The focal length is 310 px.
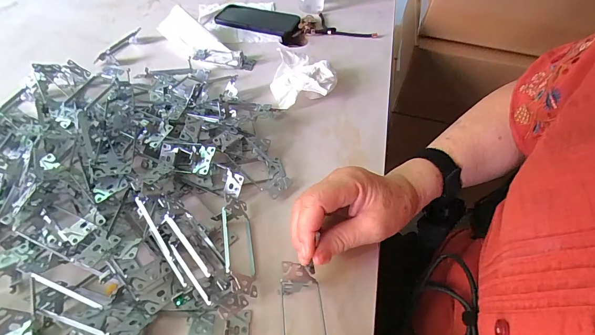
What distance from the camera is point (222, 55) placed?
21.14 inches

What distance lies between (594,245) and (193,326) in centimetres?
28.5

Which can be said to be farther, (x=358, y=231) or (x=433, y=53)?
(x=433, y=53)

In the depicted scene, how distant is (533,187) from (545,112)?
0.14 meters

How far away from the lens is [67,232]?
0.29 meters

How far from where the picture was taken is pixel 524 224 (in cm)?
21.0

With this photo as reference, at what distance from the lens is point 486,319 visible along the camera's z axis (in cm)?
22.4

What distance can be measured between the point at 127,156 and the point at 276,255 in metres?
0.21

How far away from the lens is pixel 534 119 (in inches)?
12.42

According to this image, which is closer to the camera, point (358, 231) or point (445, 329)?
point (358, 231)

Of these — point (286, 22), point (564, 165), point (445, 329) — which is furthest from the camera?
point (286, 22)

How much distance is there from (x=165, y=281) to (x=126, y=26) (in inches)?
20.63

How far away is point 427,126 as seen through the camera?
0.92 metres

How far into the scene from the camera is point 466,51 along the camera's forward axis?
76.3 centimetres

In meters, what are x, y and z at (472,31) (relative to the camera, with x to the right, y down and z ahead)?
(0.419, -0.324, 0.743)

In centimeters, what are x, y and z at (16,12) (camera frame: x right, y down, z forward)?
(-54.0, -29.7, 59.6)

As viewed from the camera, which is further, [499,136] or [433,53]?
[433,53]

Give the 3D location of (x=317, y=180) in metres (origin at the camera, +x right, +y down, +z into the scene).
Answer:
(0.025, 0.016, 0.389)

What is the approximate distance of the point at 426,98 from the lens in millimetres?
877

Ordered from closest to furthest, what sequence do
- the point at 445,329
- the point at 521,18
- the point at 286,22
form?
the point at 445,329 < the point at 286,22 < the point at 521,18

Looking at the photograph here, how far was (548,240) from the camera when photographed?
19.1 centimetres

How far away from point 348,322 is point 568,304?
6.54 inches

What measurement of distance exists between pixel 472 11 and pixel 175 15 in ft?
2.08
